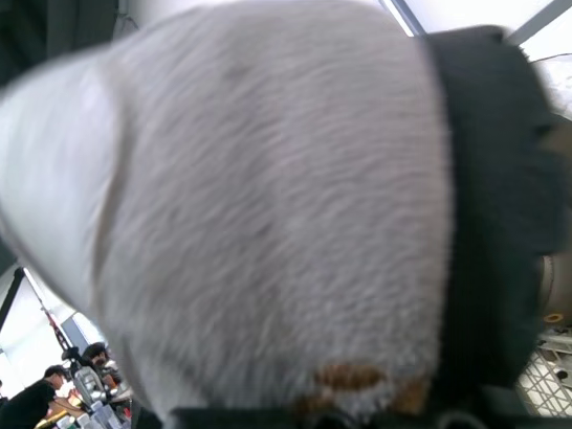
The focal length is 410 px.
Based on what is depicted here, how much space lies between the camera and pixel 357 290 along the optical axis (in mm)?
85

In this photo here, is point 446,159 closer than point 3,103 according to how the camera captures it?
Yes

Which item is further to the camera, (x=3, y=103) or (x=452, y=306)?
(x=3, y=103)

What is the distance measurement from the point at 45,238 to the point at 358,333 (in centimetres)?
7.3

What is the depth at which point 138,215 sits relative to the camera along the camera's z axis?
0.09 meters

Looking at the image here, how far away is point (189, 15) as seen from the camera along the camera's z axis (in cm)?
10.2

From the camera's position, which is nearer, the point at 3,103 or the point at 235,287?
the point at 235,287

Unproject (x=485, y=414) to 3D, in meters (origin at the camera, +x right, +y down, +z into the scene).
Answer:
(0.035, 0.035, 0.072)

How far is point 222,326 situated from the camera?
91 millimetres

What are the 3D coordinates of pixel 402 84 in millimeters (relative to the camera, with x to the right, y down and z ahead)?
(26, -29, 90)

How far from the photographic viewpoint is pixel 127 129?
0.297 ft

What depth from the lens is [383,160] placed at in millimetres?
87

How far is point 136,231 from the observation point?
9.0cm

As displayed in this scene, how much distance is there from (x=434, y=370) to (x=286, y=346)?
0.104 ft

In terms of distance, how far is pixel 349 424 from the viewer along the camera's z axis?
7.1cm

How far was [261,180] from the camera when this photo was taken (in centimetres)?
8.8

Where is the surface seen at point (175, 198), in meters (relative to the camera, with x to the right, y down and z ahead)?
(-0.024, -0.004, 0.088)

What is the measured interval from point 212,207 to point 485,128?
58mm

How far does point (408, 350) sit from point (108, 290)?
0.219 ft

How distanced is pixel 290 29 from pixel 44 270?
0.273 feet
